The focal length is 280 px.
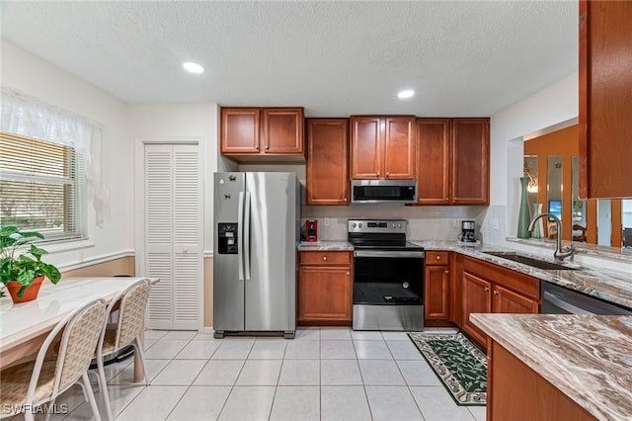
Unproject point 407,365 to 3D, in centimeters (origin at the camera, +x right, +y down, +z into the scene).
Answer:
(78, 133, 243)

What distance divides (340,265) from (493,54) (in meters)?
2.30

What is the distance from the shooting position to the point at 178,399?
6.55 feet

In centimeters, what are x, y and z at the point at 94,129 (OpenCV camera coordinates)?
(-207, -75, 264)

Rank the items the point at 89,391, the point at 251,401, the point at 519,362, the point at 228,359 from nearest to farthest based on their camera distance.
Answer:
the point at 519,362, the point at 89,391, the point at 251,401, the point at 228,359

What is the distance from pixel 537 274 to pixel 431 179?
1739 mm

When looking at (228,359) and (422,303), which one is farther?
(422,303)

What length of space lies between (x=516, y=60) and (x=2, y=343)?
344 cm

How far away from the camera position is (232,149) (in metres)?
3.13

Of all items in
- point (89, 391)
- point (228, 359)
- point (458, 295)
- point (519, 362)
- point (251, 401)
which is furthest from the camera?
point (458, 295)

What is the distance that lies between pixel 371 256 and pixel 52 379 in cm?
260

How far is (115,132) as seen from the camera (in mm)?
2906

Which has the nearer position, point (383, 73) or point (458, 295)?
point (383, 73)

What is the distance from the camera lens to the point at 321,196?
3473 mm

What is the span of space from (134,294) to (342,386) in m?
1.64

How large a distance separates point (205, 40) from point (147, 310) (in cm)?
278

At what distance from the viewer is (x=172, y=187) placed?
309cm

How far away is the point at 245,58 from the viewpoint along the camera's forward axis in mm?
2104

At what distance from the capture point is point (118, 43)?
195cm

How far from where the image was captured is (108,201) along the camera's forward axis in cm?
279

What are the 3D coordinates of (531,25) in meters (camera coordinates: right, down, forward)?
(1.29, -1.11, 1.69)

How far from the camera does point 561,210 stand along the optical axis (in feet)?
12.4
